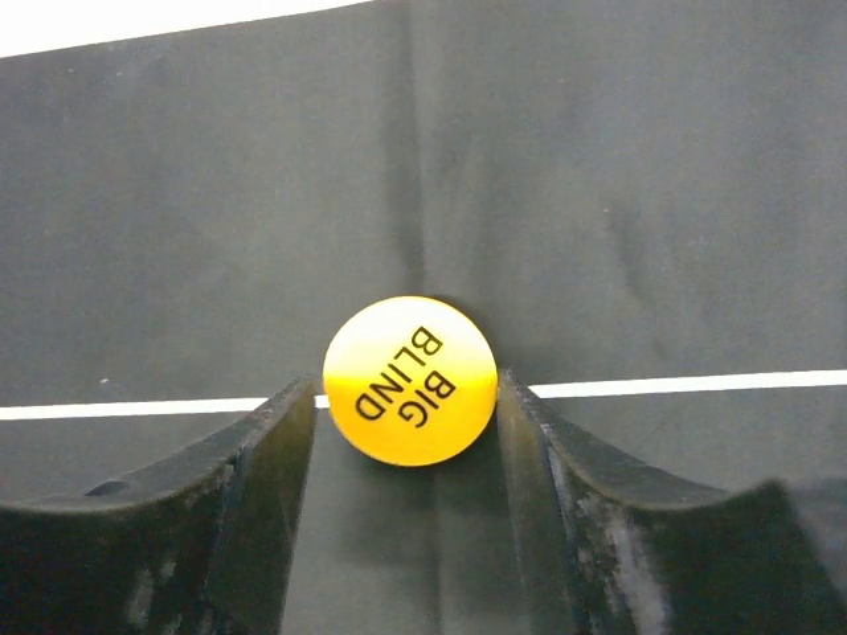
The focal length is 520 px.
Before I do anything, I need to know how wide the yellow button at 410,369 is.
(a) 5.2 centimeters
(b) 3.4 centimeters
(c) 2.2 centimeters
a
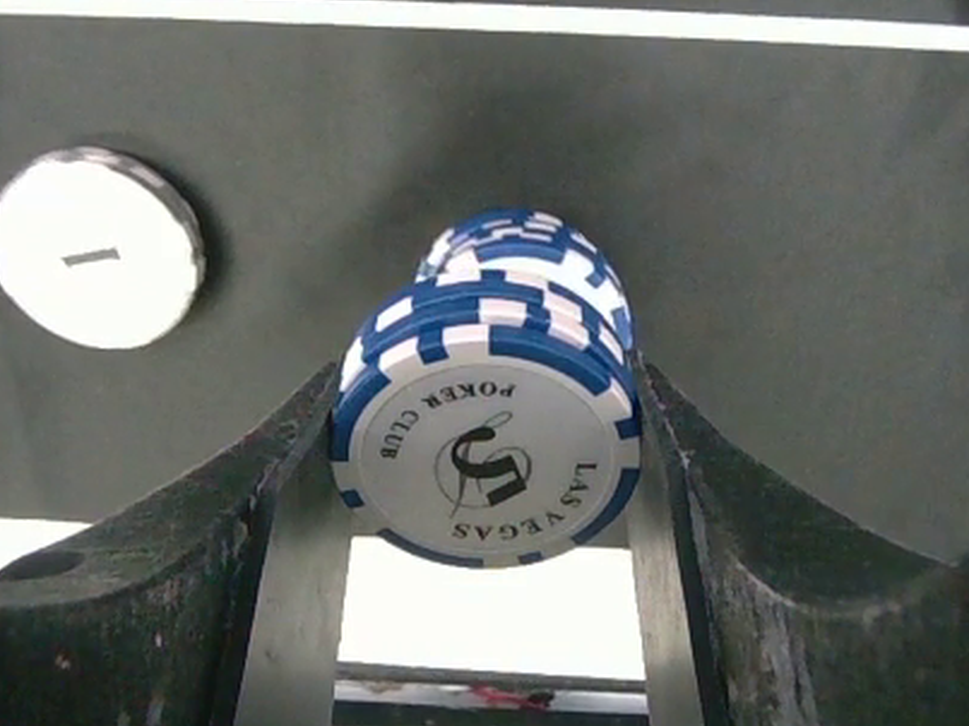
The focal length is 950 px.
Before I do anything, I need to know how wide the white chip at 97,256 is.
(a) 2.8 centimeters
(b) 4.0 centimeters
b
